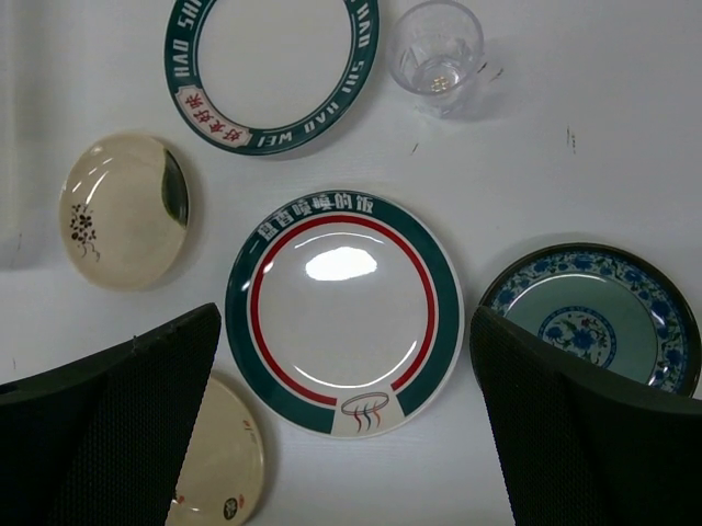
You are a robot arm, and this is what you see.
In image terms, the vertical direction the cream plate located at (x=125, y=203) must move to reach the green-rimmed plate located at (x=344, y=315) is down.
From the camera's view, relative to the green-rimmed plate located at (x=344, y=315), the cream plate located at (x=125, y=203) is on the left.
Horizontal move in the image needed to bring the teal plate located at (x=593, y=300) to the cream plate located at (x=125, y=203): left.
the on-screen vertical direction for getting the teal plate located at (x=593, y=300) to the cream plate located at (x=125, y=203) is up
